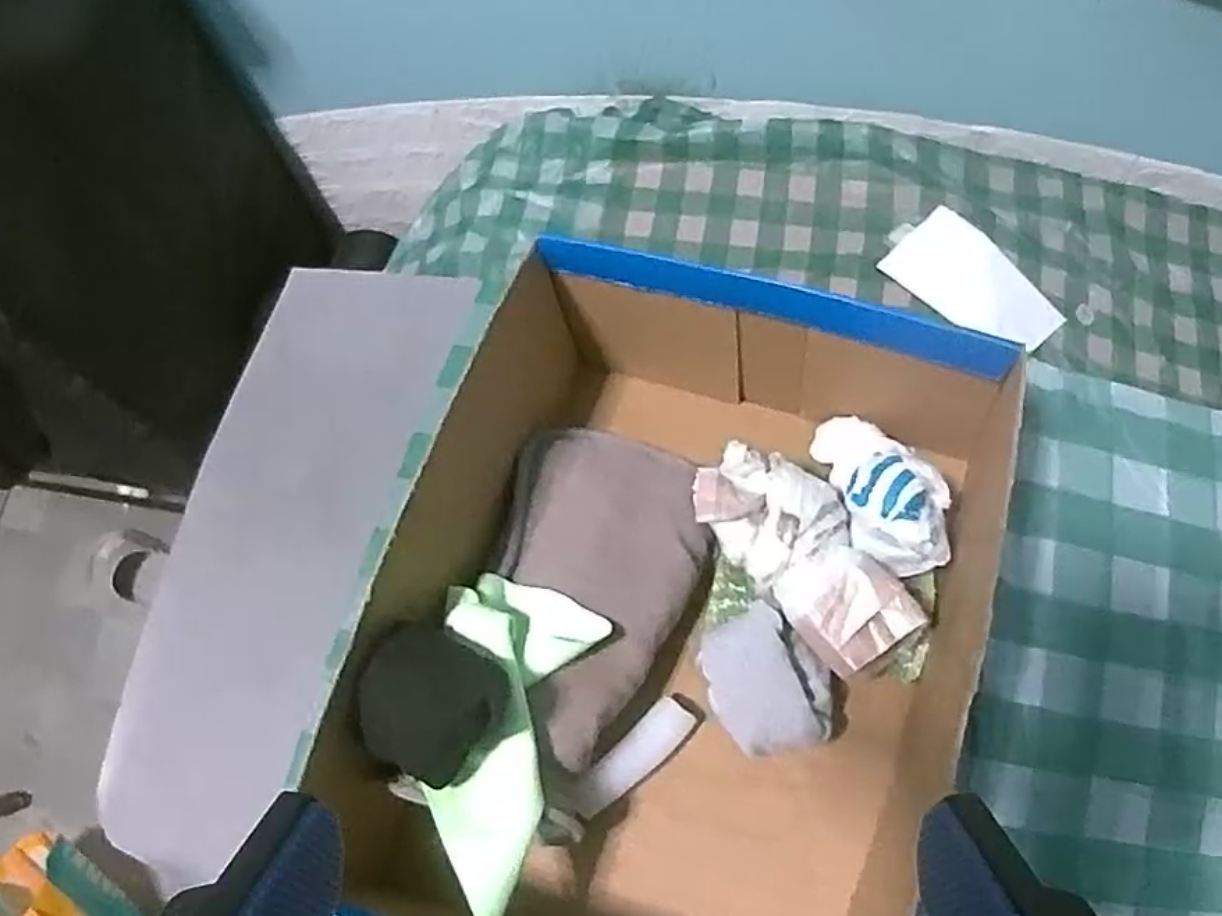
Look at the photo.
farther item, the folded grey towel vs the light green cloth = the folded grey towel
the grey sock physical width = 0.070 m
